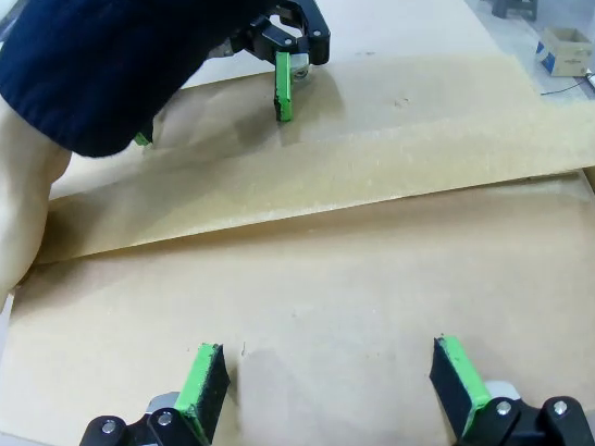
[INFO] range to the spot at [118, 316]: 16.5 centimetres.
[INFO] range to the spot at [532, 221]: 14.9 centimetres.
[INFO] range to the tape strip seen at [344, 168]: 17.2 centimetres.
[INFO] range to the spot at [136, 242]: 18.0 centimetres.
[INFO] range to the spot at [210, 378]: 11.5 centimetres.
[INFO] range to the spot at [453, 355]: 10.9 centimetres.
